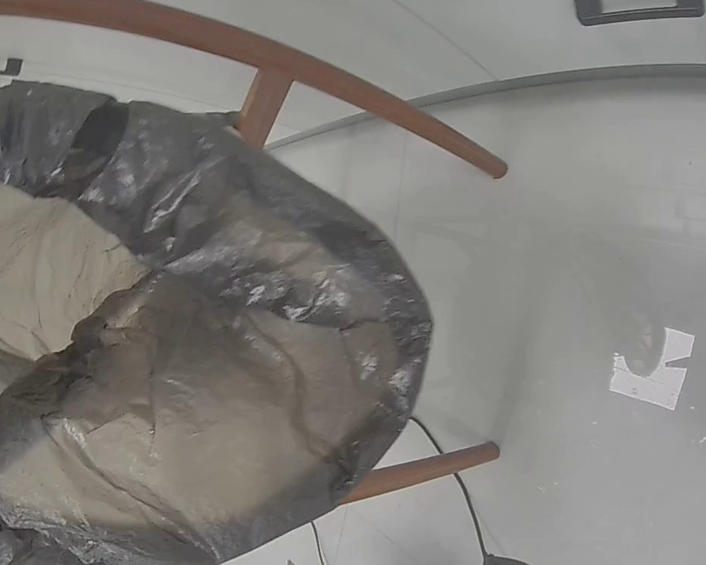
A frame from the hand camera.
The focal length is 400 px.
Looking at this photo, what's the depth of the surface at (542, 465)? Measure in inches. 19.0 in.
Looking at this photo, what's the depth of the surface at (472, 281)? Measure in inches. 23.8 in.
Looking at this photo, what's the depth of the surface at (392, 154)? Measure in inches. 29.3 in.
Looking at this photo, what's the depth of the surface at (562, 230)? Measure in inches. 20.1 in.
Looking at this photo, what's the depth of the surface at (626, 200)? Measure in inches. 17.7 in.
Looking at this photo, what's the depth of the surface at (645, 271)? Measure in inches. 16.8 in.
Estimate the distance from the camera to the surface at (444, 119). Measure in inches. 26.2 in.
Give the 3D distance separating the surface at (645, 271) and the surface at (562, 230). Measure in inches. 4.7 in.
